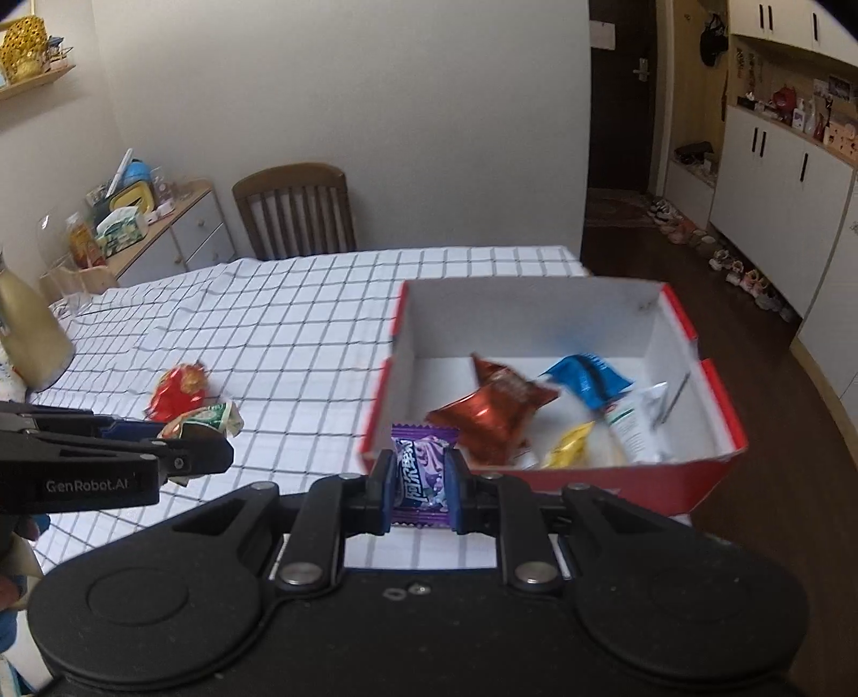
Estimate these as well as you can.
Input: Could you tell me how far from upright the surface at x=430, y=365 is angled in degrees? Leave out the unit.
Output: 86
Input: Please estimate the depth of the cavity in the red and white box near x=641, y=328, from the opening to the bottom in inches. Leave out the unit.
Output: 4.0
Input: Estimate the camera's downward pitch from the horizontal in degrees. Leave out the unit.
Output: 43
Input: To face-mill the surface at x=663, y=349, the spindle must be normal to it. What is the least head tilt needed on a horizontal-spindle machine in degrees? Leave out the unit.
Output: 2
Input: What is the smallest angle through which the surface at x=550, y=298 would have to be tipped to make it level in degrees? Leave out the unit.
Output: 85
